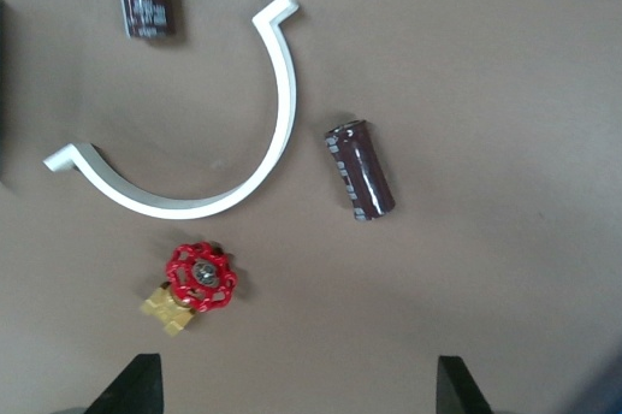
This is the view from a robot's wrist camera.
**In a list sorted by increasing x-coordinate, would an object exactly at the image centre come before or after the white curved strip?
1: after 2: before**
1

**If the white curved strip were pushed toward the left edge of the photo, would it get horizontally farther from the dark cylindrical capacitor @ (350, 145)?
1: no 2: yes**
2

